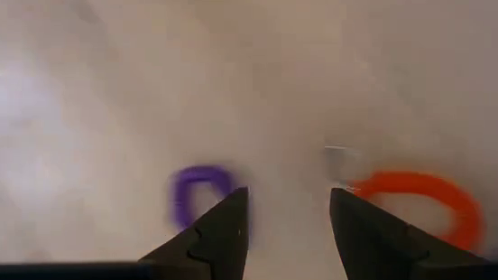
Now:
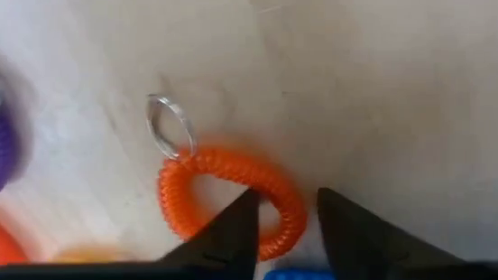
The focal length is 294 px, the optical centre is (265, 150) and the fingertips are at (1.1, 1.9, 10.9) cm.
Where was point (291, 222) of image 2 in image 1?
[468, 217]
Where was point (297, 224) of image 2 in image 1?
[471, 218]
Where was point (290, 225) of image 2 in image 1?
[467, 220]
